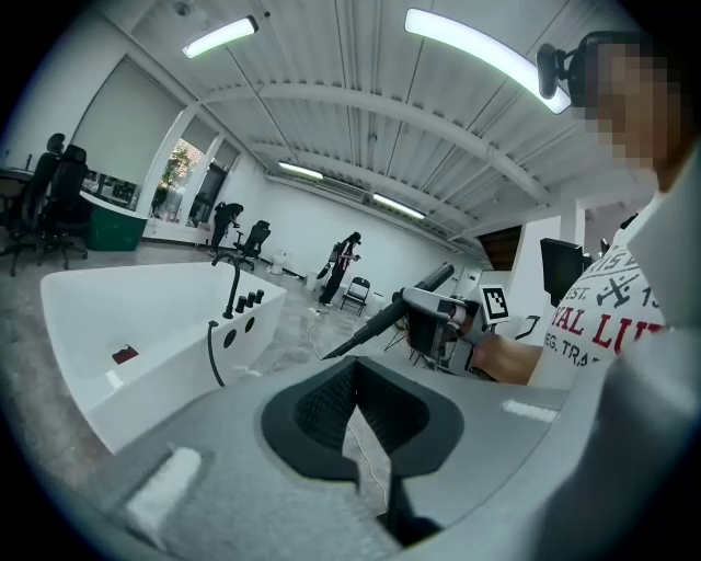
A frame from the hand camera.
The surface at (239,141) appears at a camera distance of 2.8 m.
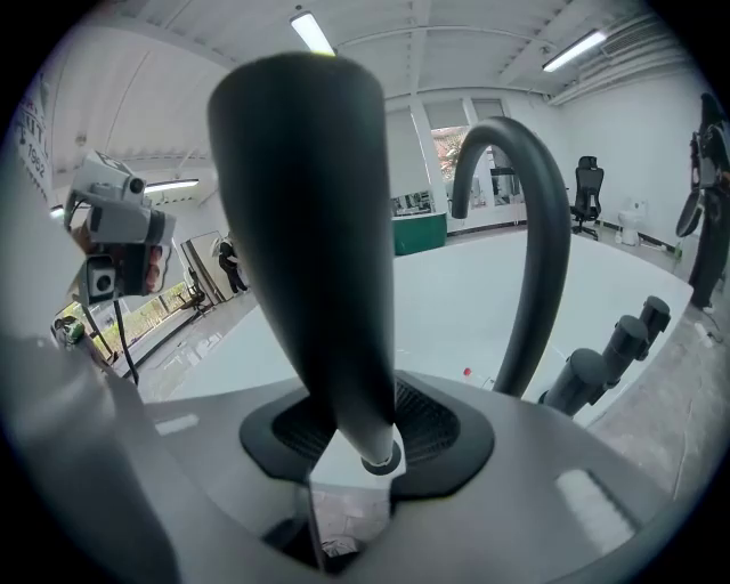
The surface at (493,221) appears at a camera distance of 2.7 m.
